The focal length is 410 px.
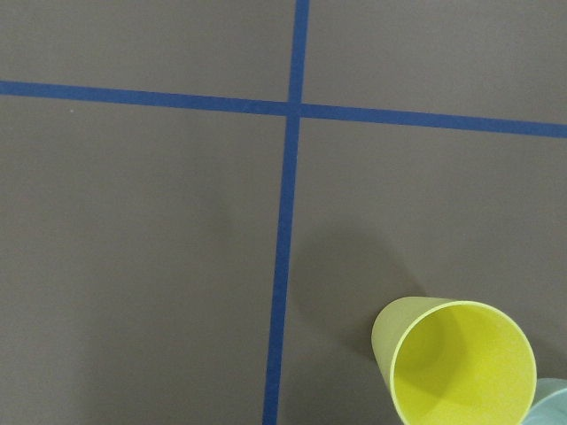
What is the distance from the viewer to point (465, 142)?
0.984 feet

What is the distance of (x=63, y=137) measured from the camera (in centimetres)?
29.0

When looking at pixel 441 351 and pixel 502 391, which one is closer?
pixel 502 391

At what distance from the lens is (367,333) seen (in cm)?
29.1

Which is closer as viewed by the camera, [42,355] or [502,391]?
[502,391]

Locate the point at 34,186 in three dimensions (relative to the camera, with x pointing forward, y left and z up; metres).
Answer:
(0.288, 0.174, 0.020)

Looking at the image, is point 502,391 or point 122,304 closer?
point 502,391

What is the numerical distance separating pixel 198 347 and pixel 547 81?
0.32m

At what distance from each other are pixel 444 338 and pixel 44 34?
13.96 inches

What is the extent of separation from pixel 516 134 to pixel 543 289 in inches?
4.50

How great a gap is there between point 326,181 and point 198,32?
0.14 m

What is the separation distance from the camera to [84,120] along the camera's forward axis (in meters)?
0.29

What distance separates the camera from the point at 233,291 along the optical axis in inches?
11.38

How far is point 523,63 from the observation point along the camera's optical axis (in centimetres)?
30.4

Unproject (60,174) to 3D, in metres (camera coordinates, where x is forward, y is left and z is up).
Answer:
(0.289, 0.156, 0.028)

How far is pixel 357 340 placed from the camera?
0.29 metres

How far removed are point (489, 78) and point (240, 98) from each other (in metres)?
0.18

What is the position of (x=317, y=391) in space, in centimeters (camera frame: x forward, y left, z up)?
(28.8, -2.4, -12.4)

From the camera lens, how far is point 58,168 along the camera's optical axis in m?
0.29

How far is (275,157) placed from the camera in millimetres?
295

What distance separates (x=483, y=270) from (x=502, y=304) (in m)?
0.03
